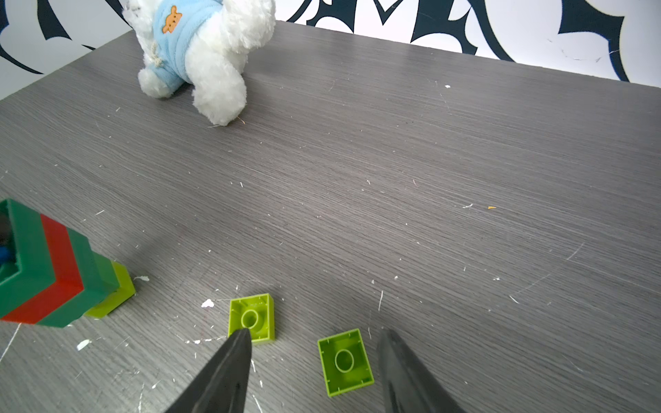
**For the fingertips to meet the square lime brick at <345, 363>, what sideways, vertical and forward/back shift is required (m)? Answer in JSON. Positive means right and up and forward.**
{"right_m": 0.018, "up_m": -0.073, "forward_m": 0.036}

